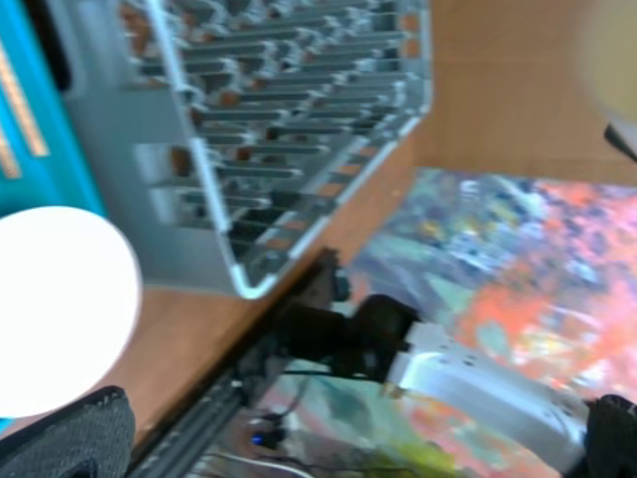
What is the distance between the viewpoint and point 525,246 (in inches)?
37.36

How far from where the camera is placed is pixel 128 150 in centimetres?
32.3

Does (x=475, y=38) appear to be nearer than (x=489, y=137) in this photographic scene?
Yes

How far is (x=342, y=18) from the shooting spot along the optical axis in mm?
594

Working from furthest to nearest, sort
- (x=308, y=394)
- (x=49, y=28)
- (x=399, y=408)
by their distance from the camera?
1. (x=308, y=394)
2. (x=399, y=408)
3. (x=49, y=28)

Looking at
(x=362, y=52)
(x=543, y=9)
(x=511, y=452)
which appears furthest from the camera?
(x=511, y=452)

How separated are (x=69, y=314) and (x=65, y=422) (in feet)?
0.81

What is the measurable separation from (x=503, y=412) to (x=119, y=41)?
43.3 centimetres

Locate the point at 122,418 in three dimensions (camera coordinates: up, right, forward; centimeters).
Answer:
(-3.5, -3.8, 9.5)

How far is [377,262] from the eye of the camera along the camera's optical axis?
1149 mm

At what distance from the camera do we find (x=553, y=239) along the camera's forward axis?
36.03 inches

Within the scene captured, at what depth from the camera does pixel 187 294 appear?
1.470 feet

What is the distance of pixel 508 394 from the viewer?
0.44 metres

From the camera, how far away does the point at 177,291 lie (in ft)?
1.43

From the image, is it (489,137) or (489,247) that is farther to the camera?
(489,247)

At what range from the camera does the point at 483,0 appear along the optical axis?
0.78 meters

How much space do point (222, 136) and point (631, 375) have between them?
1008mm

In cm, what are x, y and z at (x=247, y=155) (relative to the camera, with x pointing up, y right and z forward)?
(8.5, -7.0, 49.4)

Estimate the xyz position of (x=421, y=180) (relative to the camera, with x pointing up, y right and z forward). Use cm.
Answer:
(12.4, 21.7, 99.2)

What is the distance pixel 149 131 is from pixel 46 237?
0.09 m

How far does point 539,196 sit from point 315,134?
55.1cm

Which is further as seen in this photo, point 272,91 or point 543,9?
point 543,9

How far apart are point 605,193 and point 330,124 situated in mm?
581
